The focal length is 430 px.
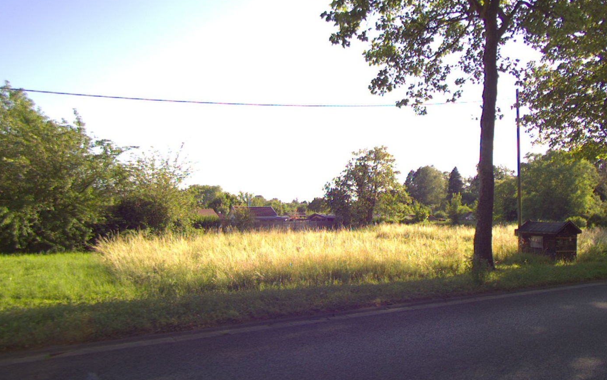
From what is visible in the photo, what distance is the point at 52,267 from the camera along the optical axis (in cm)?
1560

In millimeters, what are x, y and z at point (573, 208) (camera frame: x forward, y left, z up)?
(70422, -43966, -2827)

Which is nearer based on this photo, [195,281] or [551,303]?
[551,303]

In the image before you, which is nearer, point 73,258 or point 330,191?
point 73,258

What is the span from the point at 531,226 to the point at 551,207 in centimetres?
5754

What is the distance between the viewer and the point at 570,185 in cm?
7520

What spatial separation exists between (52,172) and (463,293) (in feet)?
84.6

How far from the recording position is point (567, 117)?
18442 mm

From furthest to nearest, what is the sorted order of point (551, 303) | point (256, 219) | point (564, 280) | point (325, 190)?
1. point (325, 190)
2. point (256, 219)
3. point (564, 280)
4. point (551, 303)

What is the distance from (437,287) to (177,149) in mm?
29625

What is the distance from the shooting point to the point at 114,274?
48.2 ft

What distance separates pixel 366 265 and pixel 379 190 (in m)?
38.4

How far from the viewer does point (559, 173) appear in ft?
238

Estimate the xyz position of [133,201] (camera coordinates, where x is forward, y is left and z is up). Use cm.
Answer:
(3066, 1206, -77)

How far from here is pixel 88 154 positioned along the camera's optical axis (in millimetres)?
26993

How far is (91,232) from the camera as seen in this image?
1235 inches

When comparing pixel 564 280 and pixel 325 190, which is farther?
pixel 325 190

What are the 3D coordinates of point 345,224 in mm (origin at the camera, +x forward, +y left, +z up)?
(53792, -5240, -4134)

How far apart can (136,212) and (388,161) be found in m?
36.6

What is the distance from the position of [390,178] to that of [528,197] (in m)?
31.5

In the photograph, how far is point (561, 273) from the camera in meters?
9.40

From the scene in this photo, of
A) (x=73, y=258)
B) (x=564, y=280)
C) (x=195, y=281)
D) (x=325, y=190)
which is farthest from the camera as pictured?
(x=325, y=190)

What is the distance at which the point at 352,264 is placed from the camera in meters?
17.0
